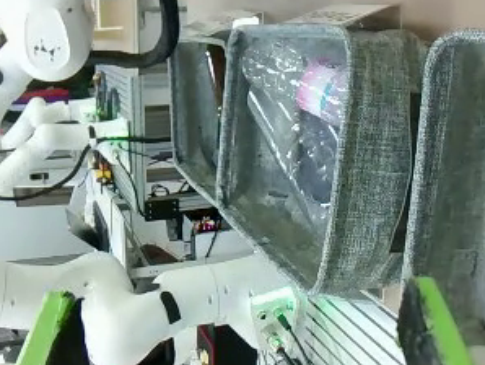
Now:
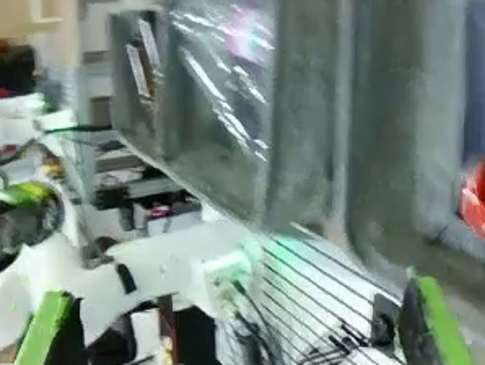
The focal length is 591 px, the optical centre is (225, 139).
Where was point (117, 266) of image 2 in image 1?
[163, 293]
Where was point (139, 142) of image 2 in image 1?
[196, 174]
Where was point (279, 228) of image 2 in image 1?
[336, 293]
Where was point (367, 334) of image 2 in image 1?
out of view
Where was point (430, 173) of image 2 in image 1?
out of view
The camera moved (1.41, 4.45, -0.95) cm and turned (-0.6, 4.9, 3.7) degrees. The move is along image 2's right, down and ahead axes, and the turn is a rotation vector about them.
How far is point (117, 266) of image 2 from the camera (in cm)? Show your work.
In image 1: (163, 293)
Lens distortion: small
Without the rotation = (163, 293) rotated by (0.6, -4.9, -3.7) degrees = (122, 294)
Parallax in y = 294 - 266 = 28 px
Pixels from centre = 294 - 139 = 155 px
Depth = (focal length * move down - pixels from centre * move ahead) / parallax = (591 * 4.45 - 155 * (-0.95)) / 28 = (2629.95 - (-147.25)) / 28 = 2777.2 / 28 = 99.2 cm
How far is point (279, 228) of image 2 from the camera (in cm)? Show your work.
In image 1: (336, 293)
Lens distortion: too large to triangulate
Depth ≈ 48.8 cm
